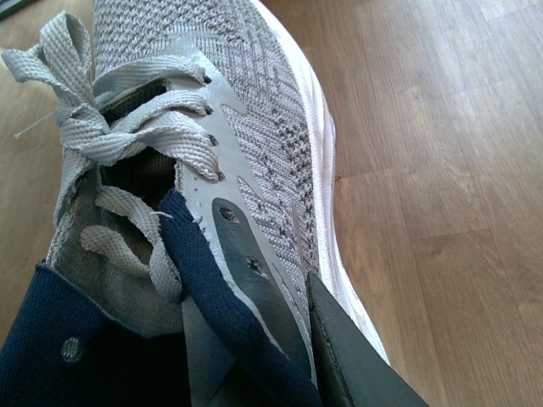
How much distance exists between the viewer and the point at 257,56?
129 millimetres

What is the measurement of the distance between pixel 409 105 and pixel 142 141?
58.3 centimetres

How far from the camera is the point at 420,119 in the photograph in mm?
562

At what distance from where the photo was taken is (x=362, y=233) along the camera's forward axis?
532mm

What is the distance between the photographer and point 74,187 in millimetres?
88

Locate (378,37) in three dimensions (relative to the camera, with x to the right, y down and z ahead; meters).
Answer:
(0.206, -0.328, 0.647)

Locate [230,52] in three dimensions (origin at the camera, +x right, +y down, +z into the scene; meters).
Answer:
(-0.015, -0.058, 0.125)

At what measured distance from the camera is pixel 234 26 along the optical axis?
0.436 ft

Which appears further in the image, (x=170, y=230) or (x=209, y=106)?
(x=209, y=106)

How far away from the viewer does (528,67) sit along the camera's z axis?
0.53 metres

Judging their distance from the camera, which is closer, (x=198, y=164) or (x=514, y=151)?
(x=198, y=164)

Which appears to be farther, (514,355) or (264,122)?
(514,355)

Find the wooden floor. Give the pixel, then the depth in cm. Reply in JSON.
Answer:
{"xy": [441, 169], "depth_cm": 52.2}

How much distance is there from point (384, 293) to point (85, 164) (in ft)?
1.57

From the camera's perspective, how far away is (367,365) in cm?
6.4

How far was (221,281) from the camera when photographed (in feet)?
0.21

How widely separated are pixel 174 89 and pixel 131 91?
0.044 ft

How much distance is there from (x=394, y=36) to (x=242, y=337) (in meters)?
0.72
